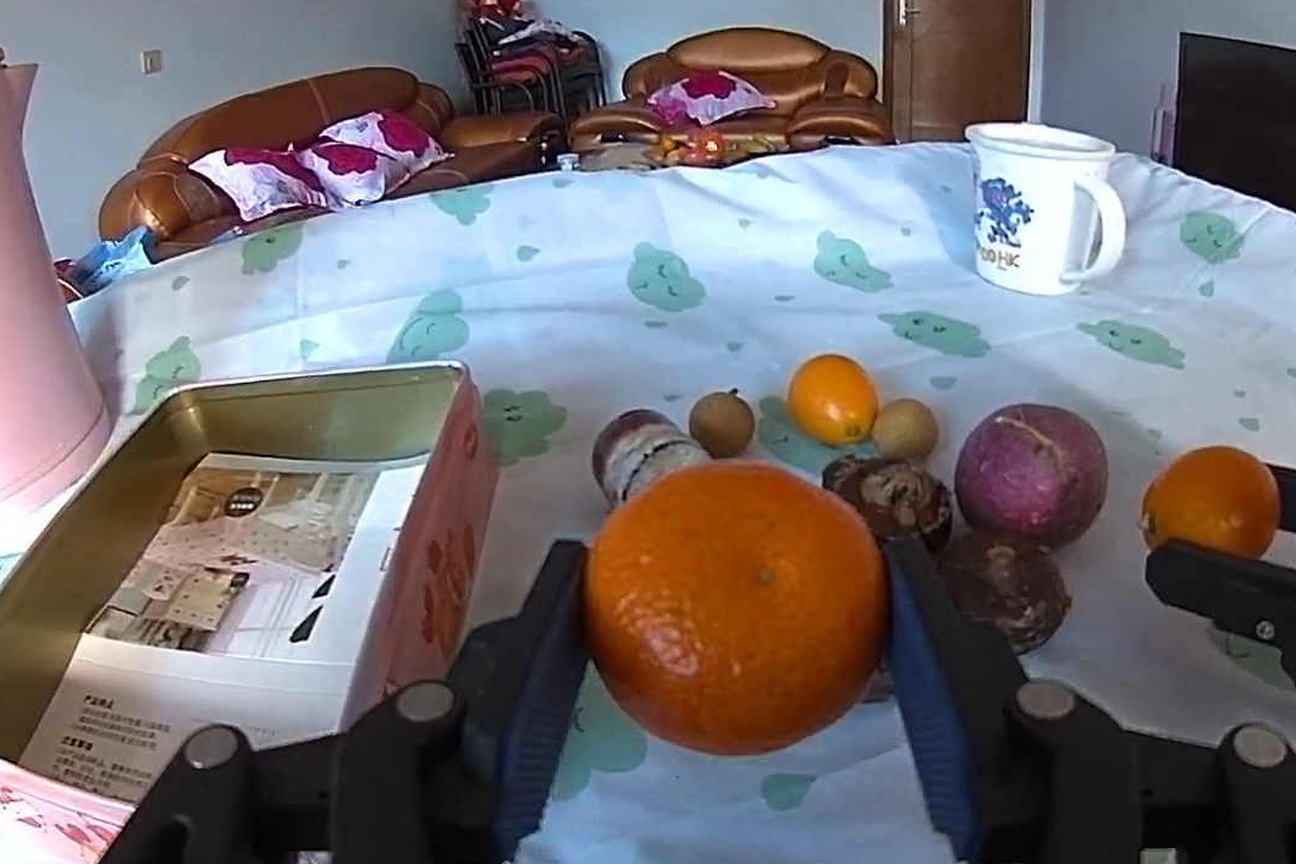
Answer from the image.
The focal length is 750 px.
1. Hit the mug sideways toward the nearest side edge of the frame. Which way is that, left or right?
Right
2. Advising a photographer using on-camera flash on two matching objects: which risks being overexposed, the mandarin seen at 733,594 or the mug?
The mandarin
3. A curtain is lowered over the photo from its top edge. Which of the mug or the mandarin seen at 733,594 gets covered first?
The mug
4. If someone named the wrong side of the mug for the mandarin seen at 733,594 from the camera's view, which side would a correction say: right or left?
Left
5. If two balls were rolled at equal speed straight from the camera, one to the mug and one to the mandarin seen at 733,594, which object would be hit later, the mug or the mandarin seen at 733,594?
The mug
